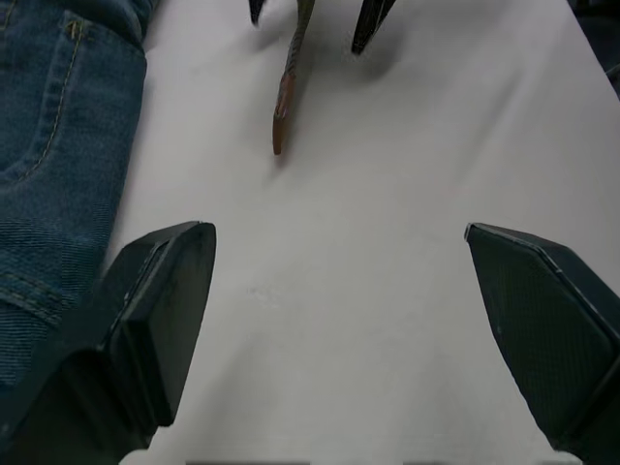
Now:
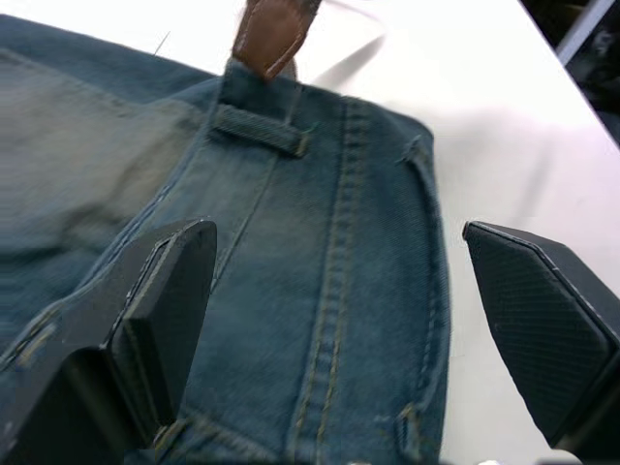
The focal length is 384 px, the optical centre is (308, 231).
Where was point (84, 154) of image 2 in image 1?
out of view
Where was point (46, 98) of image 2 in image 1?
out of view
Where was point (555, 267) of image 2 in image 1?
on the gripper
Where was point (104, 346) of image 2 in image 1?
on the gripper
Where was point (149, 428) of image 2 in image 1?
on the gripper
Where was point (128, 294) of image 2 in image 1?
on the gripper
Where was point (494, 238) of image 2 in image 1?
on the gripper
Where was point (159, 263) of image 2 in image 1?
on the gripper
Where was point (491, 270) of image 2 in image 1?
on the gripper
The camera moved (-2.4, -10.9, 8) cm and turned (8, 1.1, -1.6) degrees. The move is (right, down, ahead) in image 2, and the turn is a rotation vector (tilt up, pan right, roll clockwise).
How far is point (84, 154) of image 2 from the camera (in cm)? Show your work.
In image 1: out of view, so can't triangulate
Depth ≈ 21.0 cm
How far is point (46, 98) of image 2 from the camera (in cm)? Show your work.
In image 1: out of view, so can't triangulate
Depth ≈ 23.9 cm
